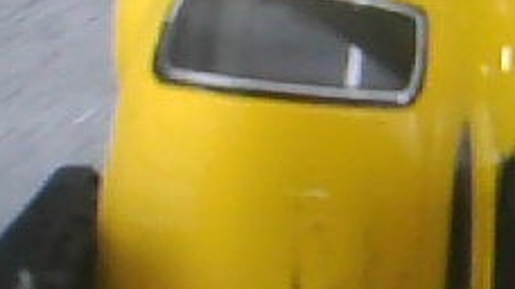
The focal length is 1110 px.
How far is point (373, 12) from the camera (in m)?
0.098
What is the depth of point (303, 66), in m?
0.097
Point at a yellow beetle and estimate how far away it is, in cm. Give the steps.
Pixel: (328, 10)
Edges: (105, 175), (495, 206)
Apparent size = sqrt((495 - 105)^2 + (206 - 175)^2) = 391 px
Real size: about 3.6 cm
Distance = focal length * real size / apparent size = 1110 * 3.6 / 391 = 10.2 cm
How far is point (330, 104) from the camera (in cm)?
9.5
